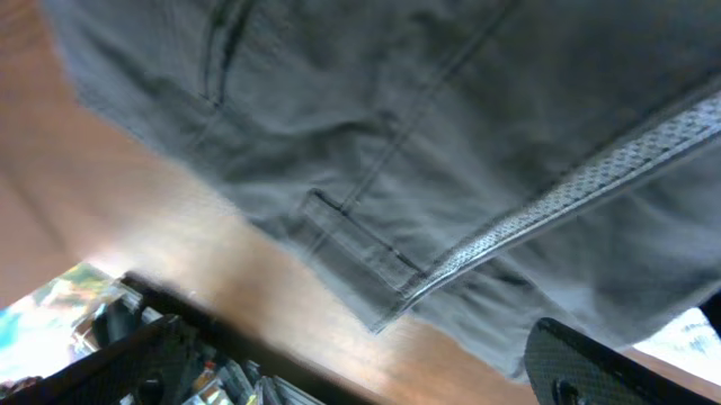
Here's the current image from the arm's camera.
Find which of the point at <39, 181> and the point at <233, 380> lies farther from the camera.
The point at <39, 181>

How far back from the lens is the point at <32, 242>? A rough figure will do.
About 31 inches

Is the point at <52, 104> nearer than 22 inches to the camera or not? Answer yes or no.
Yes

Please tell me the depth of the point at <575, 336> as seen from the camera. A rough figure will do.
About 3 inches

From this vantage point, how far off is the point at <207, 279>? A rough figure will do.
About 15 inches

Give me the direct distance from the point at <52, 104> to the point at <575, 336>. A rough figure will do.
About 18 inches

In the actual world, the point at <32, 242> is how far from the point at <207, 279>? A rough figure will do.
About 27 inches

